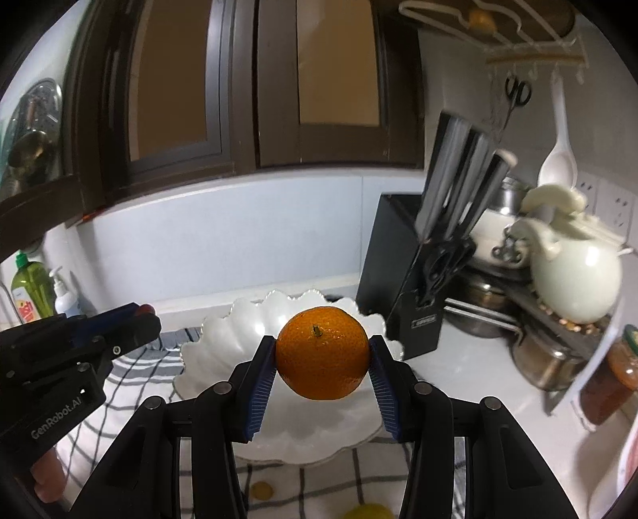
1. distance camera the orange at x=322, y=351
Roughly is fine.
around 4 inches
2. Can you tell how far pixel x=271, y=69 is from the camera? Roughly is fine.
around 13 inches
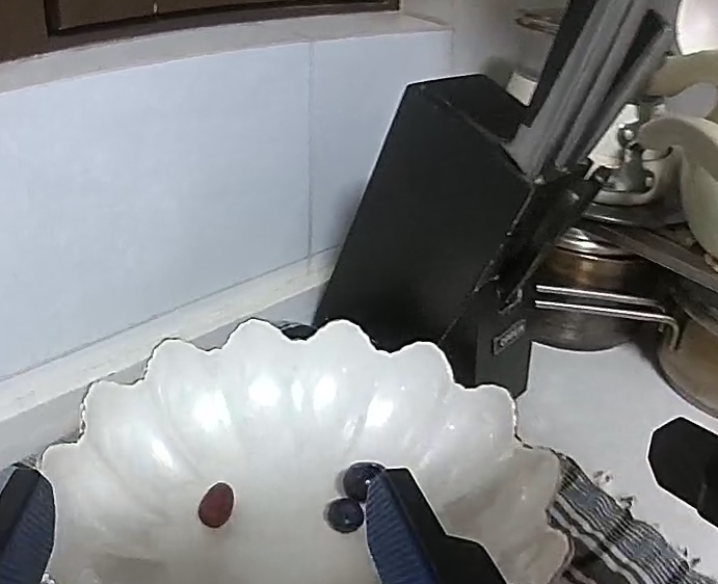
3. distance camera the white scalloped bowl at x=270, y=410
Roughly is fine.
around 17 inches
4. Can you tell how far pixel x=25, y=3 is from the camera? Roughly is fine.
around 14 inches
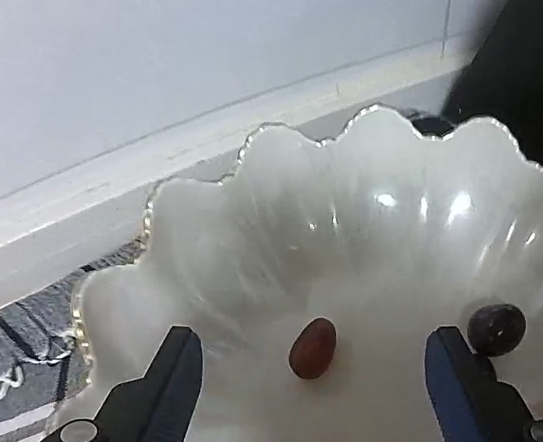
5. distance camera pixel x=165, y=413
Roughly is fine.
around 4 inches
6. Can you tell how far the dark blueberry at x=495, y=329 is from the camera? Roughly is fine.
around 8 inches
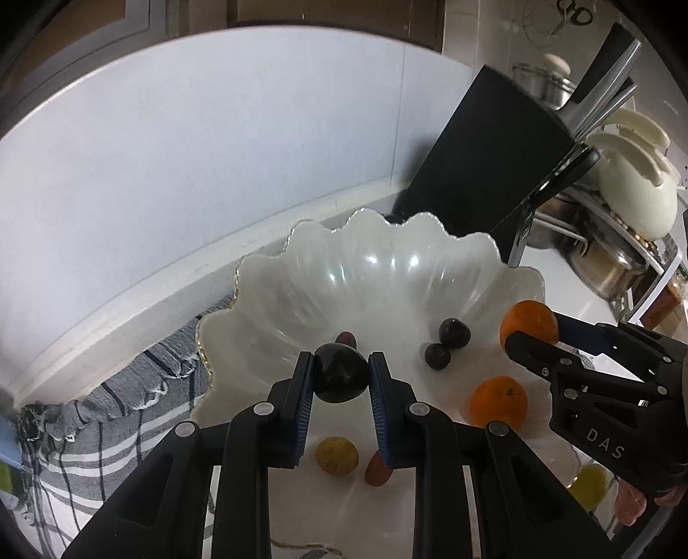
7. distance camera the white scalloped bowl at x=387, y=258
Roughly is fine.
around 10 inches
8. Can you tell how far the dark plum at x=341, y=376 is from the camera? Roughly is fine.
around 4 inches
